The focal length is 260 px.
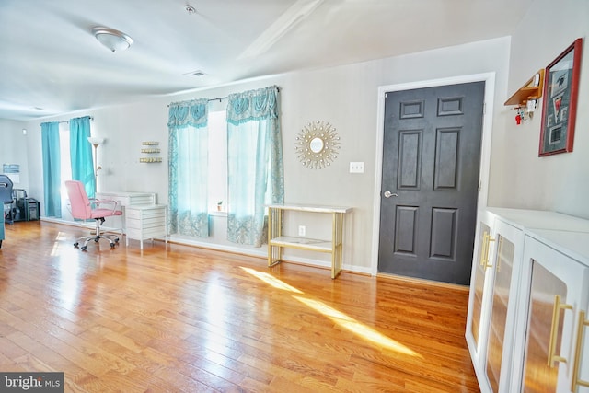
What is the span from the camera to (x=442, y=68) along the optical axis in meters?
2.58

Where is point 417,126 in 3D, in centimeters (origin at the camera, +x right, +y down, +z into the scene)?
(126, -72, 272)

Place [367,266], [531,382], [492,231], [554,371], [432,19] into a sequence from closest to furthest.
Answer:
[554,371] → [531,382] → [492,231] → [432,19] → [367,266]

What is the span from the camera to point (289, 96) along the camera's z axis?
10.9 ft

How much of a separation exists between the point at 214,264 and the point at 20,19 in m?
2.84

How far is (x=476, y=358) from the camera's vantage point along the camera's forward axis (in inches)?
55.9

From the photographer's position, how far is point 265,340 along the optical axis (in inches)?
69.2

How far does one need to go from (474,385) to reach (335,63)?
2.96 metres

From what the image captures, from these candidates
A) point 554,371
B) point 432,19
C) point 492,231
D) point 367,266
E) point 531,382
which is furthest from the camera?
point 367,266

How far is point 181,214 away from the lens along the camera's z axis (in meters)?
4.14

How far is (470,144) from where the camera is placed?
2.51m

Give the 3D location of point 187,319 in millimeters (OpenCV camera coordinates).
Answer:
(-817, 939, 2016)

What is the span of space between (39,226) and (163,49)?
534cm

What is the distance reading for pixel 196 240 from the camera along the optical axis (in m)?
4.18

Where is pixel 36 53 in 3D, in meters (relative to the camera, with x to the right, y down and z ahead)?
(-2.69, -1.49, 2.76)

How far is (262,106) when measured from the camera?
11.1 feet

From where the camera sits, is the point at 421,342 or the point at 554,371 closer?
the point at 554,371

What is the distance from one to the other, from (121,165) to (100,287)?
3.07 metres

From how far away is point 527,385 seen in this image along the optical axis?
875 mm

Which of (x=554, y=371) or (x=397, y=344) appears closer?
(x=554, y=371)

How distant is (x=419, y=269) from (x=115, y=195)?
4554mm

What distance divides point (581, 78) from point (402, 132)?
5.11 ft

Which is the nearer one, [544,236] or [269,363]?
[544,236]
